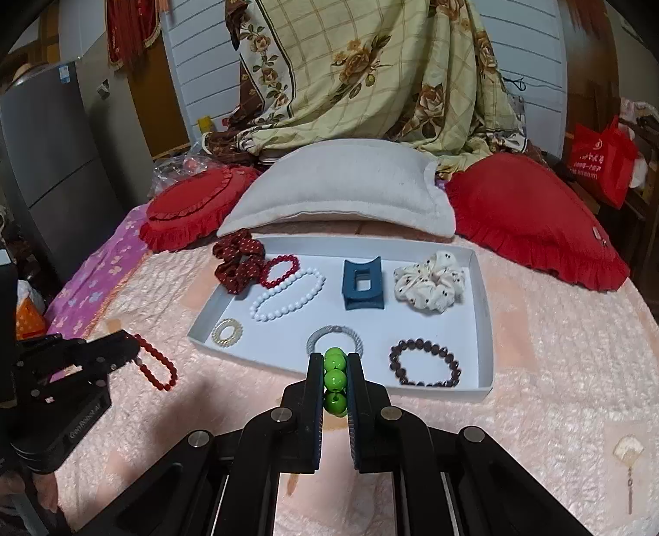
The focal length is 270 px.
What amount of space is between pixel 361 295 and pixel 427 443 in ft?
0.807

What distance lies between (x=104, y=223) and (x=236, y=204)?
124.1 centimetres

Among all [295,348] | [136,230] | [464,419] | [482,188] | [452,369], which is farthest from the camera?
[136,230]

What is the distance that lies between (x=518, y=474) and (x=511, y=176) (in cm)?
52.0

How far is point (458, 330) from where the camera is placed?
27.4cm

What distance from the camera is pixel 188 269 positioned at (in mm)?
450

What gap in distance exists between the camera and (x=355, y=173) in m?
0.419

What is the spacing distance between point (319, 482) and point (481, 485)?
192 millimetres

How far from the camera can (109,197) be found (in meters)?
1.108

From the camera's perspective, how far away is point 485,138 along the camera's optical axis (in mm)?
770

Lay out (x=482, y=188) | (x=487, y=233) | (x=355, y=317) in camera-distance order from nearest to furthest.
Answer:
(x=355, y=317), (x=487, y=233), (x=482, y=188)

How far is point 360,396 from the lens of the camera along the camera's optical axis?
0.284 feet

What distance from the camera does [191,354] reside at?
0.989ft

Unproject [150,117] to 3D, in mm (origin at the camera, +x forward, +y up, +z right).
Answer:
(1065, 862, -971)

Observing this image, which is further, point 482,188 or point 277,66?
point 277,66

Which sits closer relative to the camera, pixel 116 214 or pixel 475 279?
pixel 475 279

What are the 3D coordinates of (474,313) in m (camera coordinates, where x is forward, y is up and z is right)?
(0.288, -0.052, 0.176)

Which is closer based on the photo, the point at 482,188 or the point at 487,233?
the point at 487,233

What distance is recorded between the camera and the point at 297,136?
2.665 ft

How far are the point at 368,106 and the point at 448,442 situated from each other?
85.9 cm

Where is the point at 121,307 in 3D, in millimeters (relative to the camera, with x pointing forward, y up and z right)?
(404, -65, -406)

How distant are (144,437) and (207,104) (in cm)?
134.2

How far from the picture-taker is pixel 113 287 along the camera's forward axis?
473mm
